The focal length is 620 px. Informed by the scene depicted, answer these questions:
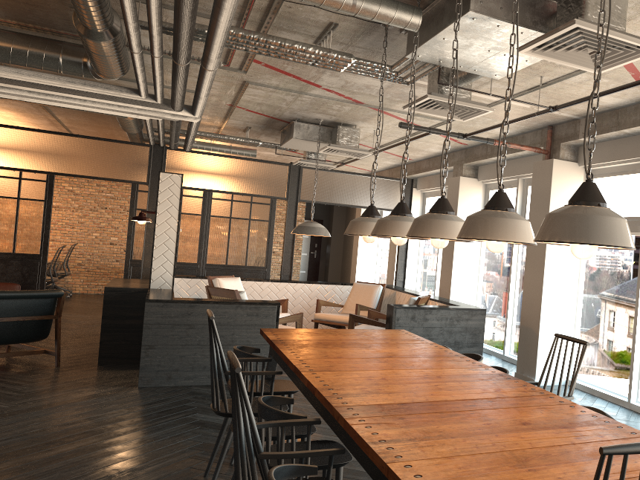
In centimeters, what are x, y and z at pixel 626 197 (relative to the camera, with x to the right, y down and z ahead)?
(327, -49, 622)

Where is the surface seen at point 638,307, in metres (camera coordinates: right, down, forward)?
(3.16, 0.70, 5.72)

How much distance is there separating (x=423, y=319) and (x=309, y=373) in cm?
384

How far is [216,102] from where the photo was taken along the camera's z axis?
8581mm

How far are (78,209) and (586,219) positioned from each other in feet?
47.0

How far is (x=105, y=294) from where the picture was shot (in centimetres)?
766

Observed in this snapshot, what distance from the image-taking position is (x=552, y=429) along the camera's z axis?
2.41 meters

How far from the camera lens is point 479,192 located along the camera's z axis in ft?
31.5

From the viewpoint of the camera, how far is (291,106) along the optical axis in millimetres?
8130

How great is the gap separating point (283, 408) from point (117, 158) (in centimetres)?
738

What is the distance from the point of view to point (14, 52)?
20.3ft

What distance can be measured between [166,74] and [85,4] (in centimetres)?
306

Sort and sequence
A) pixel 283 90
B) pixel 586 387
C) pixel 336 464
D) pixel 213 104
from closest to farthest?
pixel 336 464 < pixel 586 387 < pixel 283 90 < pixel 213 104

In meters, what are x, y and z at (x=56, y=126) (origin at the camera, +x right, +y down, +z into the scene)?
(-4.28, -1.95, 12.87)

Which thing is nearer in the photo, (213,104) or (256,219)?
(213,104)

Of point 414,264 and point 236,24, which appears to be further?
point 414,264

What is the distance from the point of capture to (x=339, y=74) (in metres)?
6.25

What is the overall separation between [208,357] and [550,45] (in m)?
4.59

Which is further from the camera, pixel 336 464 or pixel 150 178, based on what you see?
pixel 150 178

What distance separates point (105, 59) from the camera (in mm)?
5560

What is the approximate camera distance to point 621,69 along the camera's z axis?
4.60 metres

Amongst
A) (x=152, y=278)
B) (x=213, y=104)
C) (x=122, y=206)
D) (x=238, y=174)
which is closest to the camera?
(x=152, y=278)

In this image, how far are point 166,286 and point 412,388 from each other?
5071 millimetres
